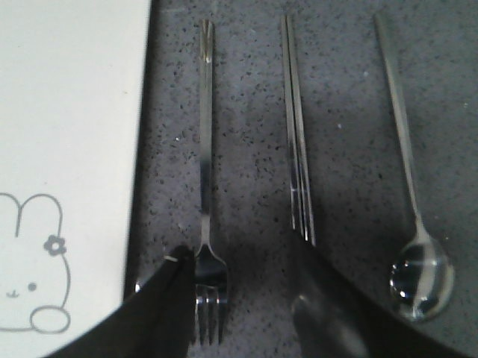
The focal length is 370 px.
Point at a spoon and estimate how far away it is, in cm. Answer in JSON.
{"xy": [422, 276], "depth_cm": 21.0}
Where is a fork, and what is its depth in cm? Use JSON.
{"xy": [211, 268], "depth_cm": 20.1}
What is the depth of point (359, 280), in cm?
20.9
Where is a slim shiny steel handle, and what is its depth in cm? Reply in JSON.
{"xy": [206, 25], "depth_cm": 22.6}
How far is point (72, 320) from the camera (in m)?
0.197
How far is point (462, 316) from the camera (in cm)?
21.0
